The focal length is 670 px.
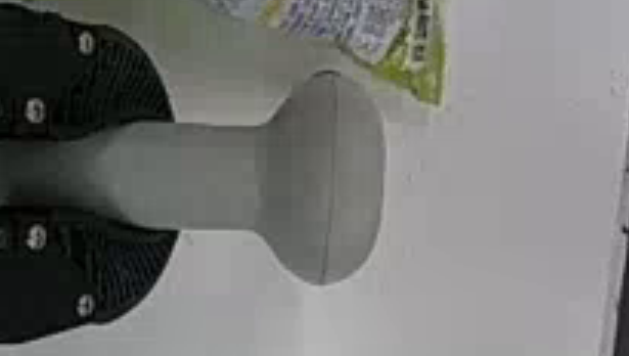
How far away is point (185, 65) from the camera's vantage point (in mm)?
316

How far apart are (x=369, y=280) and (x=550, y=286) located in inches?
7.10

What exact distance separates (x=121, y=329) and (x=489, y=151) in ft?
0.846

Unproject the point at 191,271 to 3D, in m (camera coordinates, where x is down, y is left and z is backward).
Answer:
(0.045, 0.058, -0.327)

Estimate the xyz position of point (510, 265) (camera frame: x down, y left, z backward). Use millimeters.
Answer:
(62, -140, -465)

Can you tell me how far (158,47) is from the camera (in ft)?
1.010

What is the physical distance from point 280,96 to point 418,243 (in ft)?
0.437

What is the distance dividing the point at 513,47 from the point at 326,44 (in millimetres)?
161

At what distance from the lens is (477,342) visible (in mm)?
449

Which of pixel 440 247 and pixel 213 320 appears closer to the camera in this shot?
pixel 213 320

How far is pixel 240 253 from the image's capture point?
1.120ft

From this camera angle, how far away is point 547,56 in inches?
18.58

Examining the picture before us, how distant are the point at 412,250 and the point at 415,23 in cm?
14.0

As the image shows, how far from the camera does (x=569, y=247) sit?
0.503m

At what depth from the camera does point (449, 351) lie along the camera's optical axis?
0.434 metres

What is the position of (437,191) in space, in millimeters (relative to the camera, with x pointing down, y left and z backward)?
(9, -78, -416)

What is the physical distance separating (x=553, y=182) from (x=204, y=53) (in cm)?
29.2

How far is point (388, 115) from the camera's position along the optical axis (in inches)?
15.30

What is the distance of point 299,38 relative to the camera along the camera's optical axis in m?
0.349

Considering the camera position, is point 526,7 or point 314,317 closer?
point 314,317
